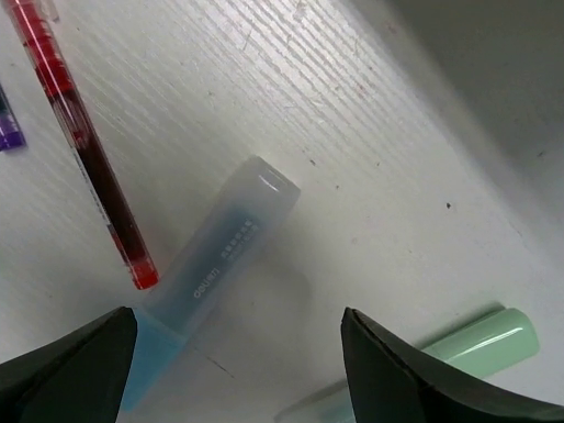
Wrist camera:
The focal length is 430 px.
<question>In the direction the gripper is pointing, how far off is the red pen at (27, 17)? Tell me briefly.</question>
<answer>I'd say 6.8 centimetres.</answer>
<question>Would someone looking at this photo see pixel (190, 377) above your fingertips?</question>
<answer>No.</answer>
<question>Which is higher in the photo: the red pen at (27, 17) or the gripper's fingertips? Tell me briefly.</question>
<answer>In the photo, the red pen at (27, 17) appears higher than the gripper's fingertips.</answer>
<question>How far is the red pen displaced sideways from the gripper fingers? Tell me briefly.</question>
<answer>Probably 6.8 centimetres to the left.</answer>
